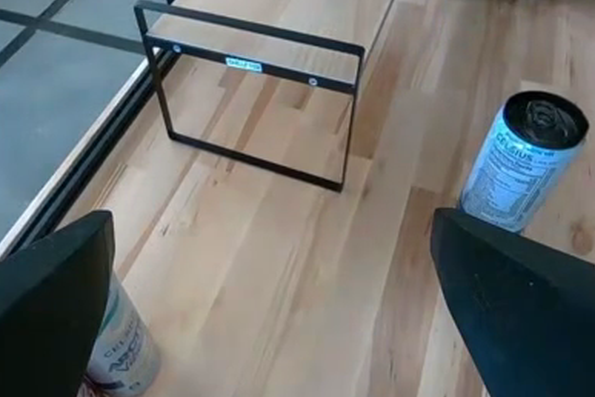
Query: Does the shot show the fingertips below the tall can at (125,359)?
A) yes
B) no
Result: B) no
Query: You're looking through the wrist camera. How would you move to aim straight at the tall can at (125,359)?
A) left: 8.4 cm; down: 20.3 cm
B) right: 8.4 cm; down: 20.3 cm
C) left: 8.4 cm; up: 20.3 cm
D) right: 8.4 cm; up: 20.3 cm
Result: A) left: 8.4 cm; down: 20.3 cm
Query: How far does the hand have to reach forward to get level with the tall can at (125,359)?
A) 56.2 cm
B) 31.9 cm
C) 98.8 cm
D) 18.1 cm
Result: D) 18.1 cm
